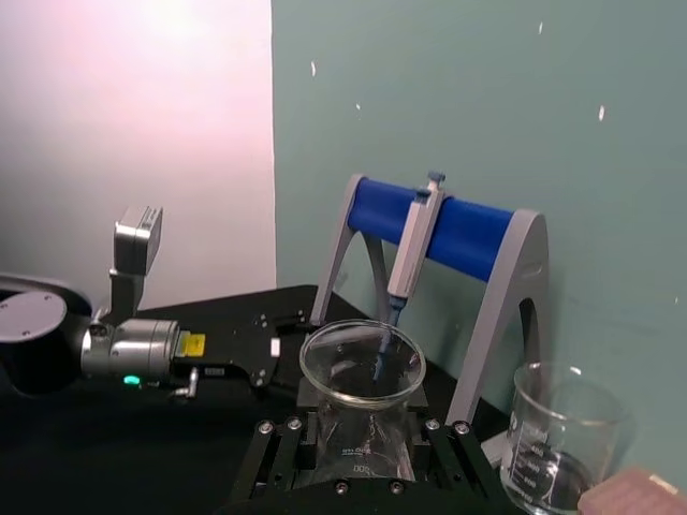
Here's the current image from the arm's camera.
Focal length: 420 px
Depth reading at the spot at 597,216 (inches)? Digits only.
15.8
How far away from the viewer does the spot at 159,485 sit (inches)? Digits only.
15.8
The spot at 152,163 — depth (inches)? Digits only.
38.0
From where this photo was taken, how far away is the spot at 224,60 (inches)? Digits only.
37.7
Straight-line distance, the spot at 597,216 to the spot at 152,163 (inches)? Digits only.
35.4
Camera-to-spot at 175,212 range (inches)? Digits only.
40.2
